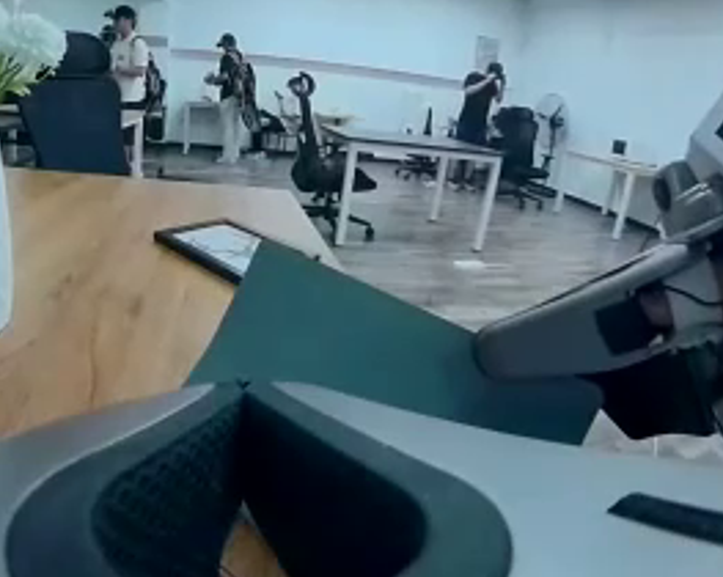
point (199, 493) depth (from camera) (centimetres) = 9
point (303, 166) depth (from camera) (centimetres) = 282
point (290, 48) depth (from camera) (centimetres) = 479
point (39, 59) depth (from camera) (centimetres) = 22
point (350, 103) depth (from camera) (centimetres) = 534
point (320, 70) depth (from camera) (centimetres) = 503
